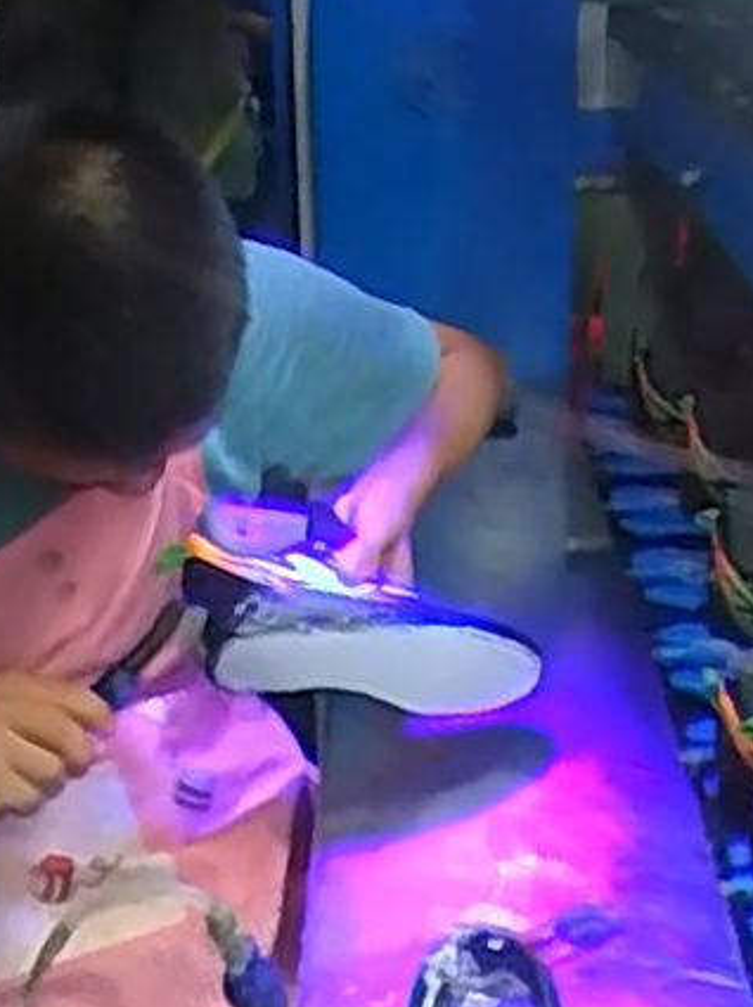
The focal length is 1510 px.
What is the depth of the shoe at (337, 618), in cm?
96.4
